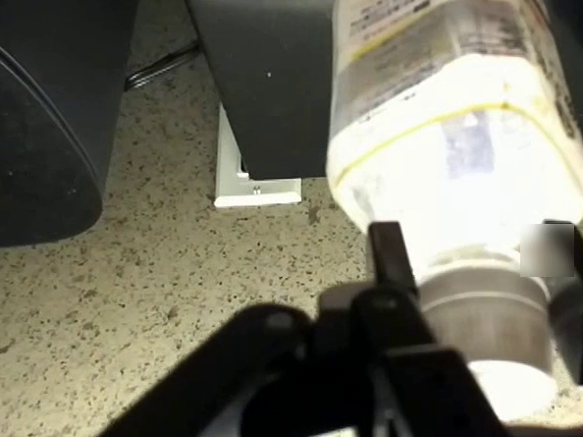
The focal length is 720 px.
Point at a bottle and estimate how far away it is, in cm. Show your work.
Position in the image: (451, 61)
Edge pixels: (325, 169), (571, 99)
Size in the image = sqrt((571 - 325)**2 + (169 - 99)**2) = 256 px
Actual size ~ 6.6 cm
Distance = focal length * actual size / size in the image = 720 * 6.6 / 256 = 18.6 cm
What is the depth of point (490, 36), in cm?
17.7
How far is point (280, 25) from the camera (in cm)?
36.7
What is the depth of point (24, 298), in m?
0.55
